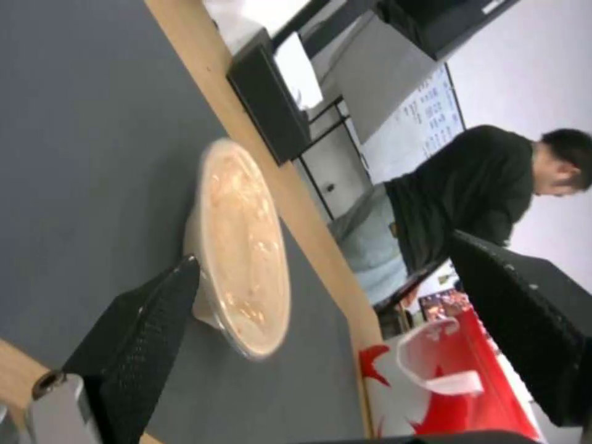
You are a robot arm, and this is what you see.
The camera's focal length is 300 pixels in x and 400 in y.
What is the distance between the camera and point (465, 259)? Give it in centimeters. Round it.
Approximately 11 centimeters

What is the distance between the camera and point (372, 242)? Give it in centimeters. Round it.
Approximately 121 centimeters

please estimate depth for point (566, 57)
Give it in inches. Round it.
Approximately 100 inches

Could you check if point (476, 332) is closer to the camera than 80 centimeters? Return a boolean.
True

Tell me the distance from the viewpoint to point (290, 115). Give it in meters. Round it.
Approximately 0.66 meters

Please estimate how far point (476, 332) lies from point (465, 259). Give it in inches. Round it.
Approximately 20 inches

